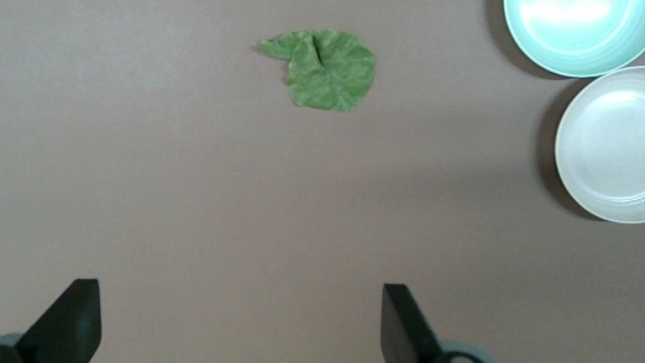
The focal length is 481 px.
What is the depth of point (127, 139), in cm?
63.5
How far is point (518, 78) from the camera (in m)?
0.61
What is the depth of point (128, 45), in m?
0.62
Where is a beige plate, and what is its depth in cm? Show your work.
Position in the image: (615, 144)
Opposite edges: (608, 74), (608, 220)
Apparent span = 220 - 74 = 146 px
True span ~ 18.6 cm
Depth = focal length * true span / apparent span = 481 * 18.6 / 146 = 61.3 cm
